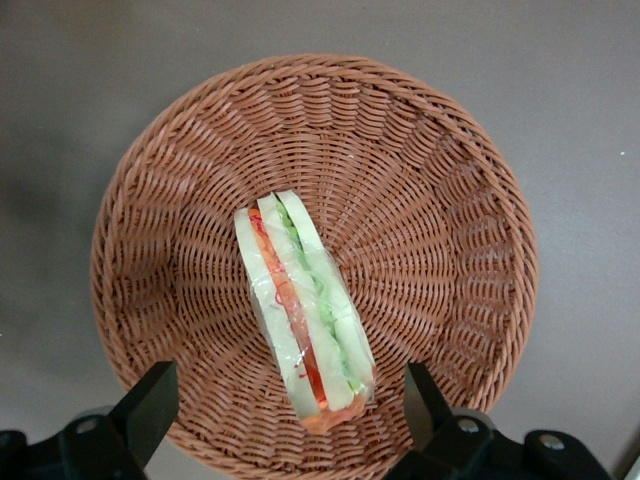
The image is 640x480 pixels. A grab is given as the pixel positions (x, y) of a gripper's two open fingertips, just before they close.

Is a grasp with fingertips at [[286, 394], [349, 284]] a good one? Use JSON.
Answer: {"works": false, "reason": "slips"}

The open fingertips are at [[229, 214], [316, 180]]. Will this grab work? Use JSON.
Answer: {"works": false, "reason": "off_balance"}

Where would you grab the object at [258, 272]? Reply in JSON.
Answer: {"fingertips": [[262, 357], [372, 311]]}

